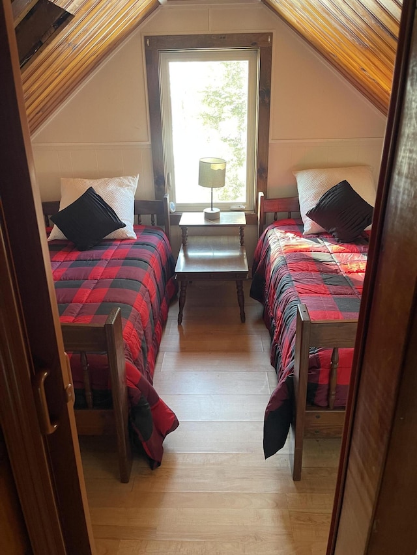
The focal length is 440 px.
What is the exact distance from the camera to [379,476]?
30.2 inches

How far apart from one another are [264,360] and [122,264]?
3.74 feet

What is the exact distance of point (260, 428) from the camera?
233 centimetres

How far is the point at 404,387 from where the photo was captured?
69 centimetres

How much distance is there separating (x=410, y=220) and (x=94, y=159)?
3.45 m

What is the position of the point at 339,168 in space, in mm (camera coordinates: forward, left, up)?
(3525, -1062, 880)

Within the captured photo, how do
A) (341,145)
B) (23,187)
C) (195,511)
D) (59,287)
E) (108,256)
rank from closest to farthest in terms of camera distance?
(23,187) → (195,511) → (59,287) → (108,256) → (341,145)

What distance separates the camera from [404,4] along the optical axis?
2.09 feet

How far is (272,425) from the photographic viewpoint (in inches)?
77.8

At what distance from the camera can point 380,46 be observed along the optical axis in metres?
2.24

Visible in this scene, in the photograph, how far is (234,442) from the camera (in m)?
2.25

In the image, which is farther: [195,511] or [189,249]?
[189,249]

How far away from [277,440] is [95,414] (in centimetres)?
83

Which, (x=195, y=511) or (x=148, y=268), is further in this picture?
(x=148, y=268)

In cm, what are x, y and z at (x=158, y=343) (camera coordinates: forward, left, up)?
(294, 34, -44)

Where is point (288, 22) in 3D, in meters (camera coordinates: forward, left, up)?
(3.21, -0.59, 1.88)

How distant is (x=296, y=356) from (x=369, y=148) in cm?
246

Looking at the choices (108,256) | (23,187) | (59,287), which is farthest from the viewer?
(108,256)

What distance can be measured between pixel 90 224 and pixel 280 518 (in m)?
2.30

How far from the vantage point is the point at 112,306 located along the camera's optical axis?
2.35 meters

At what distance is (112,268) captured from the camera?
2.86 m

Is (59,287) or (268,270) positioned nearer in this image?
(59,287)

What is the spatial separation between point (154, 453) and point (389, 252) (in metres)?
1.69
